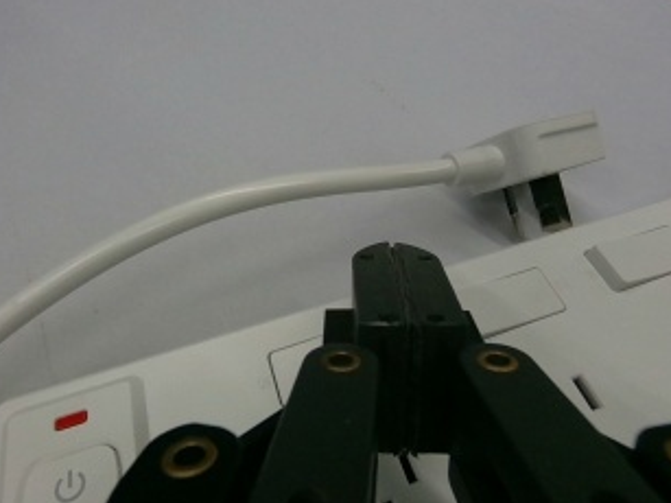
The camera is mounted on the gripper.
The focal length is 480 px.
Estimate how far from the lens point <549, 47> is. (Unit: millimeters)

230 millimetres.

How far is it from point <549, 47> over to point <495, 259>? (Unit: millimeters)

159 millimetres.

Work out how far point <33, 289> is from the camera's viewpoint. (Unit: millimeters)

114 millimetres.

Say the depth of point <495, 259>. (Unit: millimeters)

125 millimetres.

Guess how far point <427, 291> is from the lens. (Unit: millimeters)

84 millimetres.

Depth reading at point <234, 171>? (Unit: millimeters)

183 millimetres.

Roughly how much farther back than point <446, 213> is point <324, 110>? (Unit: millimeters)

36 millimetres.

